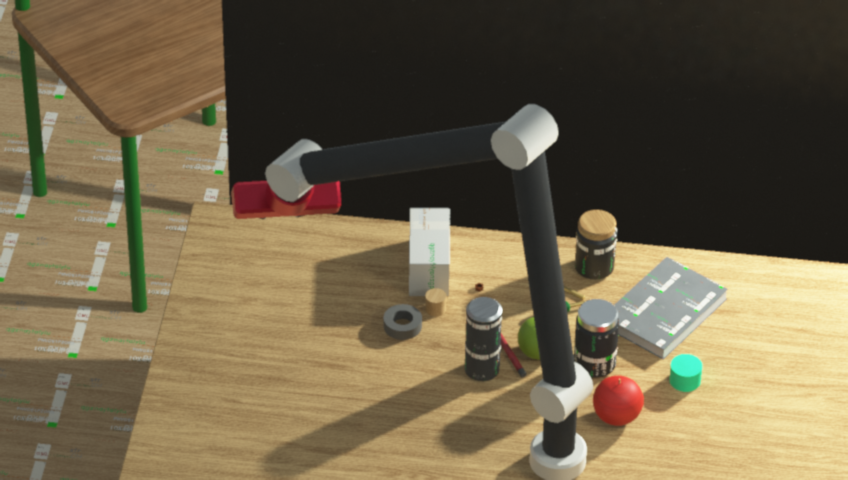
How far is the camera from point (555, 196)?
553.8cm

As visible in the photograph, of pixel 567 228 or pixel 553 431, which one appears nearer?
pixel 553 431

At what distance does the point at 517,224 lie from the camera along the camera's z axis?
5.594m

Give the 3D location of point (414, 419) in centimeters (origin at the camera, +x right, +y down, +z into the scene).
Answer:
(-1.4, 26.7, 484.3)

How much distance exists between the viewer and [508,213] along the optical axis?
5579mm

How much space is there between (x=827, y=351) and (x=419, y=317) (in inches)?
24.56

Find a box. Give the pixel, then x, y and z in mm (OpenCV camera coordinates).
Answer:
(429, 250), at (8, 16, 5011)

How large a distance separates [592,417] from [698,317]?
25.7cm

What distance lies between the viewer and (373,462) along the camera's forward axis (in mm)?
4779

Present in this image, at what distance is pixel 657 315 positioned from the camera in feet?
16.337

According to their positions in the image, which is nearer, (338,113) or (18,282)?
(338,113)

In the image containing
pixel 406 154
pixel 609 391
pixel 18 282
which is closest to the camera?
pixel 406 154

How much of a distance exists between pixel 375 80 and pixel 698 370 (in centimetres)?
86.1

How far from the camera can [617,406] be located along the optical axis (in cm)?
479.1

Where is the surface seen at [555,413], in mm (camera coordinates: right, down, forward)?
(188, 248, 4659)

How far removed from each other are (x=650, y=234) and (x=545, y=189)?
114.3cm

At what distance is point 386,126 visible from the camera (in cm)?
548.0

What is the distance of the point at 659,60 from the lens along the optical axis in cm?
530.6

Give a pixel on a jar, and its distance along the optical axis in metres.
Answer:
(595, 245), 5.009 metres
